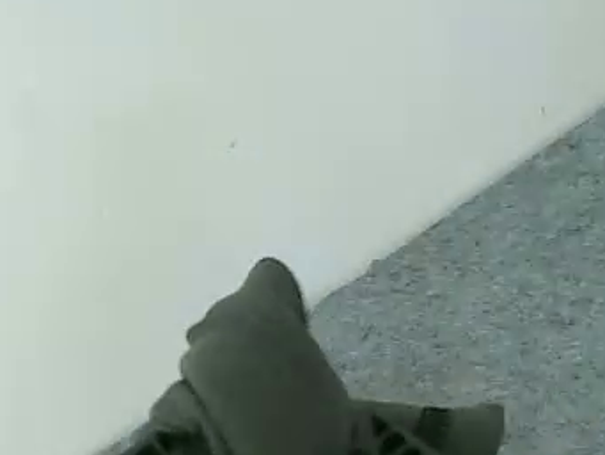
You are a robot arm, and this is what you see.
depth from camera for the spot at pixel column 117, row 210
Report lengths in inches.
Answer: Close to 15.9 in.
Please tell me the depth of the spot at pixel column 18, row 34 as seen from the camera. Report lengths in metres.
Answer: The depth is 0.340 m.
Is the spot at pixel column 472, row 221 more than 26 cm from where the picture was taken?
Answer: Yes.
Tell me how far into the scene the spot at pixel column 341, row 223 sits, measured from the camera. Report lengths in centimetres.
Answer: 50.0 cm, roughly.
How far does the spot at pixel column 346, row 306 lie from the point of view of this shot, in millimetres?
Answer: About 489 mm from the camera.
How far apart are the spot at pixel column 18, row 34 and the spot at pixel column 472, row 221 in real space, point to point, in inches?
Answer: Around 12.0 in.
